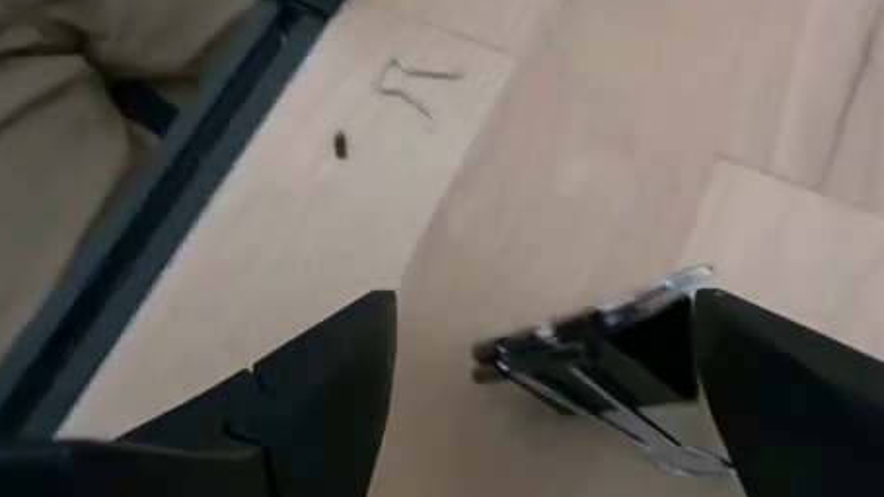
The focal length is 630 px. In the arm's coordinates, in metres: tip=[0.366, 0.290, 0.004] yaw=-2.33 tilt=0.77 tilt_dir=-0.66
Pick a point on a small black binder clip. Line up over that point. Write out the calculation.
Small black binder clip: at (606, 365)
Where the gripper would land: (544, 317)
Error right in the picture: about 0.010 m
Error up in the picture: about -0.010 m
Picture right, in the arm's axes = (cos(yaw), sin(yaw)) = (cos(-2.33), sin(-2.33)) = (-0.688, -0.725)
Picture up, in the arm's axes = (-sin(yaw), cos(yaw)) = (0.725, -0.688)
Move = error right * picture right + error up * picture up = 0.010 * (-0.688, -0.725) + (-0.010) * (0.725, -0.688) = (-0.014, 0.000) m
Goal = tip + move = (0.366, 0.290) + (-0.014, 0.000) = (0.352, 0.290) m
Distance to move = sqrt((-0.014)^2 + 0.000^2) = 0.014 m
Lined up to begin with (within 0.02 m)? 0.014 < 0.02, so yes
